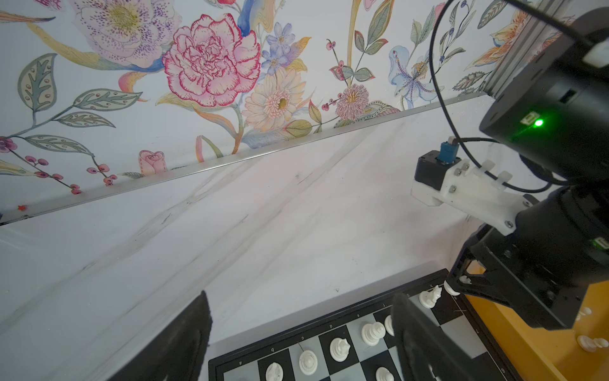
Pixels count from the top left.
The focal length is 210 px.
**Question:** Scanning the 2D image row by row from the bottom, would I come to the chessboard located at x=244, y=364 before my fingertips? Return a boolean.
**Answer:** True.

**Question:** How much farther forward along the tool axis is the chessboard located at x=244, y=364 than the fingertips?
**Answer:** About 65 millimeters along the axis.

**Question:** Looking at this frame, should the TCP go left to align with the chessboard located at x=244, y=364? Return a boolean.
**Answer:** true

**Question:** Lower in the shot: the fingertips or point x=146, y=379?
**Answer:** In the shot, point x=146, y=379 appears lower than the fingertips.

